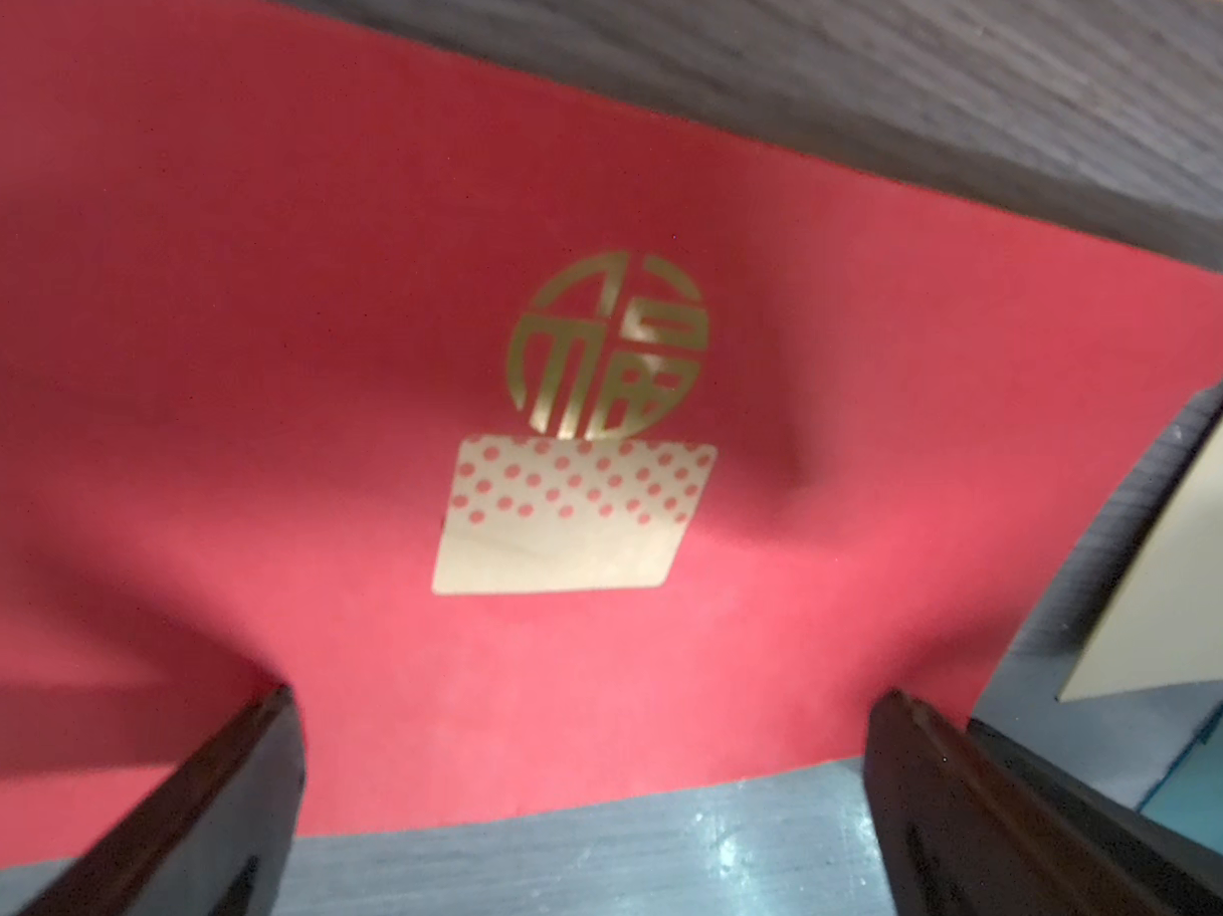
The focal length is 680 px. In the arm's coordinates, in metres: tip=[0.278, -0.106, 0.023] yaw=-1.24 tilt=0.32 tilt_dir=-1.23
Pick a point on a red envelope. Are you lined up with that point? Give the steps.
Red envelope: pixel (80, 260)
Where the gripper would land: (548, 688)
Error right in the image ~ -0.043 m
Error up in the image ~ 0.069 m
Image right, in the arm's axes = (cos(yaw), sin(yaw)) = (cos(-1.24), sin(-1.24)) = (0.325, -0.946)
Image up, in the arm's axes = (-sin(yaw), cos(yaw)) = (0.946, 0.325)
Move = error right * image right + error up * image up = -0.043 * (0.325, -0.946) + 0.069 * (0.946, 0.325) = (0.051, 0.063) m
Target = tip + move = (0.278, -0.106) + (0.051, 0.063) = (0.329, -0.043) m
Length of the move = sqrt(0.051**2 + 0.063**2) = 0.081 m
Lined up (within 0.02 m)? 0.081 >= 0.02, so no
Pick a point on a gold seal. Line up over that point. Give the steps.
Gold seal: pixel (584, 305)
Where the gripper would land: (548, 688)
Error right in the image ~ 0.003 m
Error up in the image ~ 0.059 m
Image right, in the arm's axes = (cos(yaw), sin(yaw)) = (cos(-1.24), sin(-1.24)) = (0.325, -0.946)
Image up, in the arm's axes = (-sin(yaw), cos(yaw)) = (0.946, 0.325)
Move = error right * image right + error up * image up = 0.003 * (0.325, -0.946) + 0.059 * (0.946, 0.325) = (0.057, 0.016) m
Target = tip + move = (0.278, -0.106) + (0.057, 0.016) = (0.335, -0.090) m
Length of the move = sqrt(0.057**2 + 0.016**2) = 0.059 m
Lined up already (within 0.02 m)? 0.059 >= 0.02, so no
